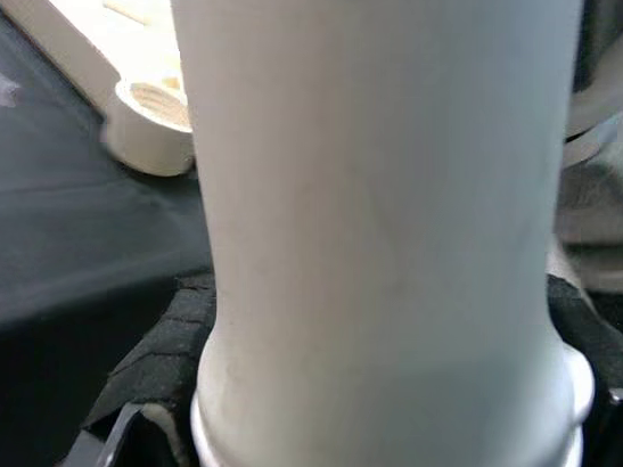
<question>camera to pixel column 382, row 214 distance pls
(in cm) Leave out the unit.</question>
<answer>5.3</answer>
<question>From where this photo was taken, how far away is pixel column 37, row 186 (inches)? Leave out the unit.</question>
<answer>8.0</answer>
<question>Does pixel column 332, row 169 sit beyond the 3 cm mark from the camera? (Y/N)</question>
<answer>Y</answer>
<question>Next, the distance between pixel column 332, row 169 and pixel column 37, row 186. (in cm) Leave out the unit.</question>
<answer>19.3</answer>
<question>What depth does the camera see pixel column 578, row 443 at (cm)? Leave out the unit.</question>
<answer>5.9</answer>
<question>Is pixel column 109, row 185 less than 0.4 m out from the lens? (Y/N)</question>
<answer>Y</answer>
